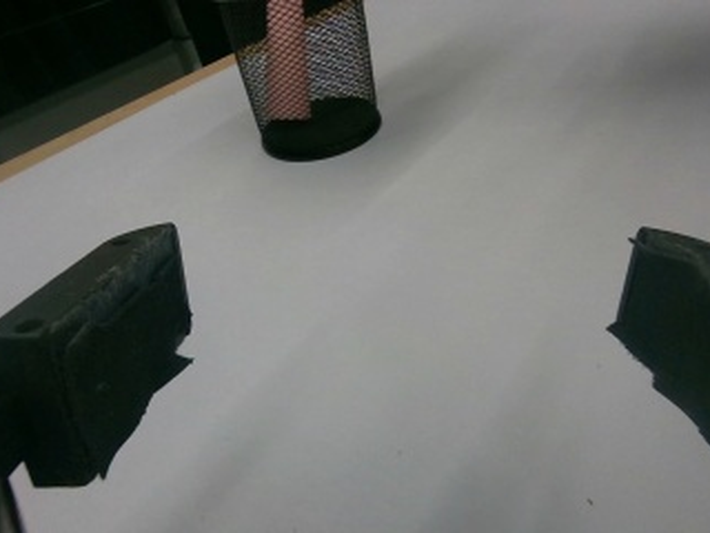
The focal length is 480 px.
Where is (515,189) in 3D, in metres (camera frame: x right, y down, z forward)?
(0.083, -0.040, 0.247)

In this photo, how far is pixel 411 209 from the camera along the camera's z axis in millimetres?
249

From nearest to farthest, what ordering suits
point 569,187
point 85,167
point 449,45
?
point 569,187 → point 85,167 → point 449,45

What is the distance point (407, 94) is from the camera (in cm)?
36.3

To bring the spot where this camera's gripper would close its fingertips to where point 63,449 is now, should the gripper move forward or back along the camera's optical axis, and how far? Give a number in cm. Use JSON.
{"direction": "back", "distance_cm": 3.8}

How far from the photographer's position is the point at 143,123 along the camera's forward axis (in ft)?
1.363

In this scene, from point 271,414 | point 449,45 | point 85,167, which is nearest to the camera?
point 271,414

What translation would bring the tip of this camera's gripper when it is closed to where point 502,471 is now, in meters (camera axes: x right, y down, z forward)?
(0.035, 0.065, 0.032)

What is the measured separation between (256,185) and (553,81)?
0.222 meters

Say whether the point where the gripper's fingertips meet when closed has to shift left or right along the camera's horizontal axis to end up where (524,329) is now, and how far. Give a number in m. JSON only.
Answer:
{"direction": "right", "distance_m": 0.055}

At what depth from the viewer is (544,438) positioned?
145mm

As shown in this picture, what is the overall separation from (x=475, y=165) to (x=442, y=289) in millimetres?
102

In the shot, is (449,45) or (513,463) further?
(449,45)

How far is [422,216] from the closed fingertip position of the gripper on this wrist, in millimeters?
140

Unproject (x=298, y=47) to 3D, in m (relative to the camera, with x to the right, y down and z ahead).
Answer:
(-0.032, -0.122, 0.270)

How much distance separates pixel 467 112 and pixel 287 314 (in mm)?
200

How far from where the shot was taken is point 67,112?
1.562 metres

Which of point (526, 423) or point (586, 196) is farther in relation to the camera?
point (586, 196)

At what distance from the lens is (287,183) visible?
29.3 cm

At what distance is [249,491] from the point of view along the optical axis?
0.150 metres

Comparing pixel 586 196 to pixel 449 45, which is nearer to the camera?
pixel 586 196

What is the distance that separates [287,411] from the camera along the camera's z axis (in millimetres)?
170

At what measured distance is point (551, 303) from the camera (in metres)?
0.185

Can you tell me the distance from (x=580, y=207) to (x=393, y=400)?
0.444 ft

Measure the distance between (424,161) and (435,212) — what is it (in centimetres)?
5.3

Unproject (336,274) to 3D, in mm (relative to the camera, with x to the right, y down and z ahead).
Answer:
(-8, 4, 222)

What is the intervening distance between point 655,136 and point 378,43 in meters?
0.289
